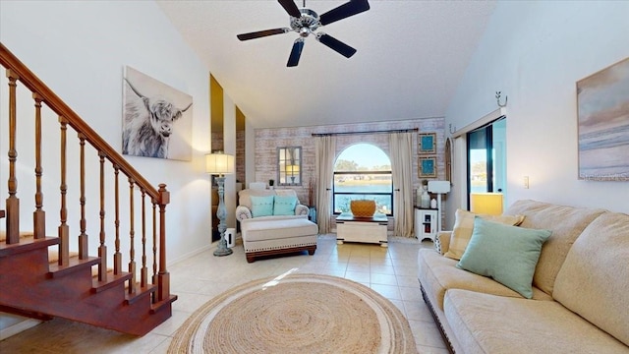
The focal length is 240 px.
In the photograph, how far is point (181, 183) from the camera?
11.3 ft

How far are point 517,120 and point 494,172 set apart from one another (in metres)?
1.47

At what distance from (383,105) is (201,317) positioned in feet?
13.6

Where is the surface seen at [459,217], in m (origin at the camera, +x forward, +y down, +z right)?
(2.20, 0.37, 1.30)

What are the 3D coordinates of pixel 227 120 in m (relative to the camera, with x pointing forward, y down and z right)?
(4.51, -1.04, -1.60)

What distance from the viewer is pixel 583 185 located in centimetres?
175

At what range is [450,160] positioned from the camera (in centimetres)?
445

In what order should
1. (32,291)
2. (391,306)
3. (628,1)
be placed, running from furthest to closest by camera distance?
(391,306) → (628,1) → (32,291)

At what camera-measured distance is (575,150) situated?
1.81 m

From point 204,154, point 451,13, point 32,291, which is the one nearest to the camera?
point 32,291

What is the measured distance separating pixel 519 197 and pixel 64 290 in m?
3.71

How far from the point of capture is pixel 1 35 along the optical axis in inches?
70.5

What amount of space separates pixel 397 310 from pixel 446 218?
3.13 m

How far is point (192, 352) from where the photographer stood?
164 cm

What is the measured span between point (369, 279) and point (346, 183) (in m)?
2.71

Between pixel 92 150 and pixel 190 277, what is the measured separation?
1644mm

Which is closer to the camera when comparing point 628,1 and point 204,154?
point 628,1

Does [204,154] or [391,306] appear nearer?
[391,306]

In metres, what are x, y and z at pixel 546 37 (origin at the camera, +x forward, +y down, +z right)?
(2.06, -1.17, 1.96)

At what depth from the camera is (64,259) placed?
1.36 m

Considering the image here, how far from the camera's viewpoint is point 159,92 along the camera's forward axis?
306 cm

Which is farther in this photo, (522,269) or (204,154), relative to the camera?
(204,154)

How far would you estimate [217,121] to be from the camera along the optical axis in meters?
4.25
